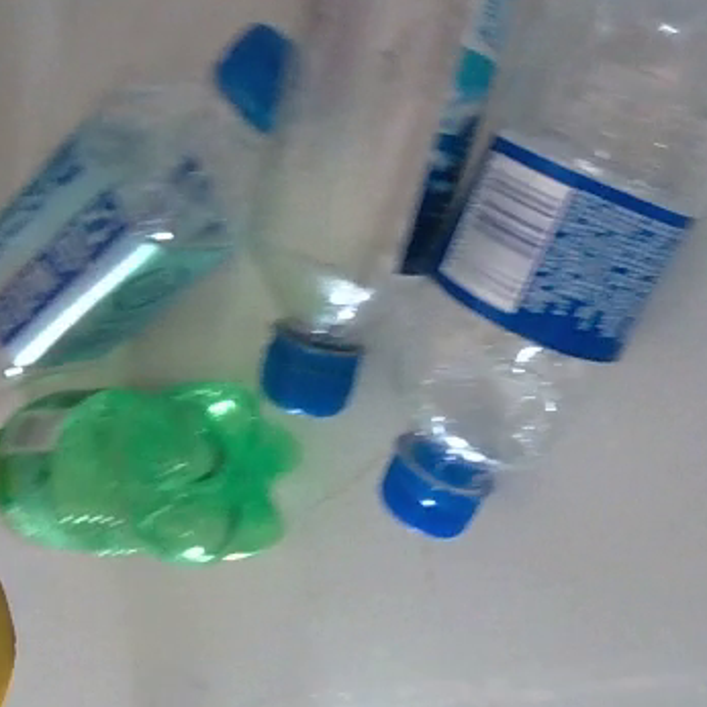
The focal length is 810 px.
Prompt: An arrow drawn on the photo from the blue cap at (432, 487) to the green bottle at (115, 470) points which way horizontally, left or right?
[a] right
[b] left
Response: b

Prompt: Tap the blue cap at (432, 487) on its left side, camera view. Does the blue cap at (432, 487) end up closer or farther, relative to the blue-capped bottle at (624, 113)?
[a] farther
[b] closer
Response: b

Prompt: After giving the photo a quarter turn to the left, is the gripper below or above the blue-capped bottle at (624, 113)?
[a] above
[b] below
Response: b

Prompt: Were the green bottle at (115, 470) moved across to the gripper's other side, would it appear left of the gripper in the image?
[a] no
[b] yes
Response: a

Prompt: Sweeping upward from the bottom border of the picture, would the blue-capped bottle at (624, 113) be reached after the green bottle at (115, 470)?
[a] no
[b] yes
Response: b

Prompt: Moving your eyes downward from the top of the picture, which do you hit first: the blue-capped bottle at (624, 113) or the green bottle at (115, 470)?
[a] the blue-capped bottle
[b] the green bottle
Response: a

